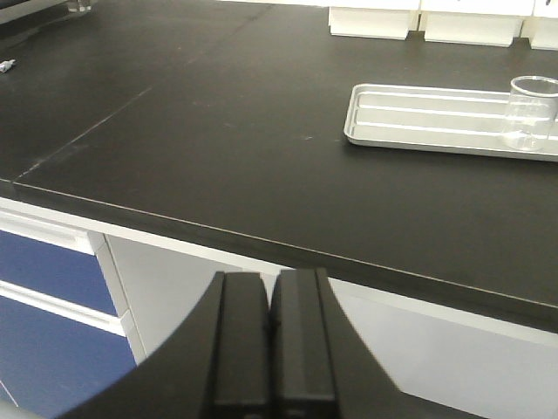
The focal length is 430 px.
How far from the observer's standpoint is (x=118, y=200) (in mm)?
387

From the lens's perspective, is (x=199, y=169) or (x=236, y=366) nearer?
(x=236, y=366)

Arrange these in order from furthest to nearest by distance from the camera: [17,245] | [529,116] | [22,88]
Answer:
[22,88] → [17,245] → [529,116]

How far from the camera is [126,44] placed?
75.1cm

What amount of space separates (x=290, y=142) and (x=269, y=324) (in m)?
0.370

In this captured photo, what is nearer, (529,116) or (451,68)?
(529,116)

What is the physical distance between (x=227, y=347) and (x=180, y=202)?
0.304 meters

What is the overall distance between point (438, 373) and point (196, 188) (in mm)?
1036

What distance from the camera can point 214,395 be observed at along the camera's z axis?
73 millimetres

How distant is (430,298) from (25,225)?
45.8cm

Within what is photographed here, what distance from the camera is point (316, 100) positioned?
539 mm

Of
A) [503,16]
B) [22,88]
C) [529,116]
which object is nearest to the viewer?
[529,116]

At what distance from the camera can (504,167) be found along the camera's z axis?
1.336ft

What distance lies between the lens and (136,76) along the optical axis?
62.9cm

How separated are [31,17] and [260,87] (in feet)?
2.104

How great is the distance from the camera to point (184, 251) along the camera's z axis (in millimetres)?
383

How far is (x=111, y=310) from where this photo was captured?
1.875ft

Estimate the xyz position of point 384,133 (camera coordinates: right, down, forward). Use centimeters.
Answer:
(12.1, -6.4, 45.9)

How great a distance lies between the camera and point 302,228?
0.347 m

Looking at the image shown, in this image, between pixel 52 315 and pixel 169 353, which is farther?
pixel 52 315

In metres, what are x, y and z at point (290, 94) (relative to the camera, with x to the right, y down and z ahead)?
(0.024, -0.129, 0.557)

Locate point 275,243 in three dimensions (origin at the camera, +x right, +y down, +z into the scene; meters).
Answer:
(0.003, 0.039, 0.335)

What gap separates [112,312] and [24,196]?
0.215 meters
